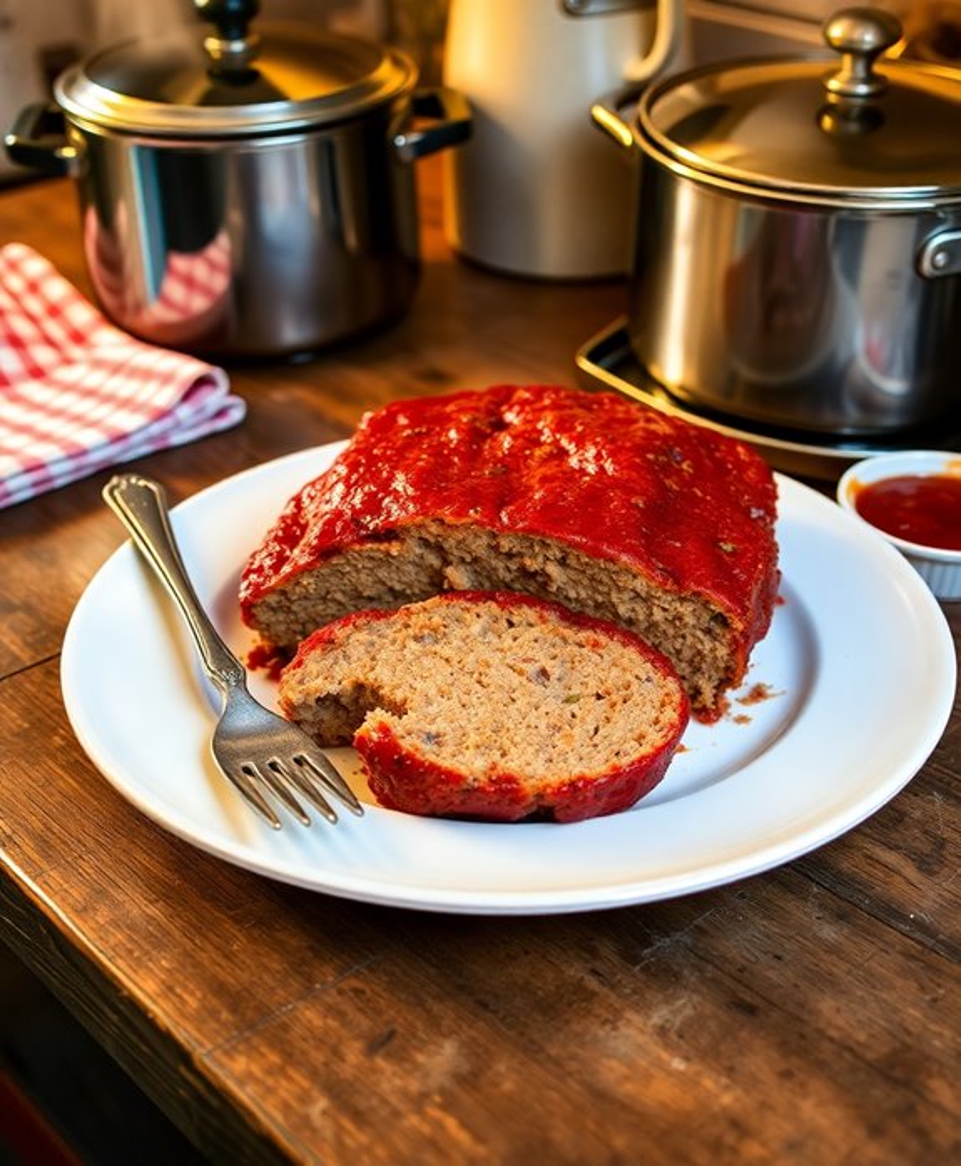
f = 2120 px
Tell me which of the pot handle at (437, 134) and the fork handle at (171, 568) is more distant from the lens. the pot handle
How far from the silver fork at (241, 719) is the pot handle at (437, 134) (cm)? approx. 33.8cm
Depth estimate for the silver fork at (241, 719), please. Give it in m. approx. 0.686m
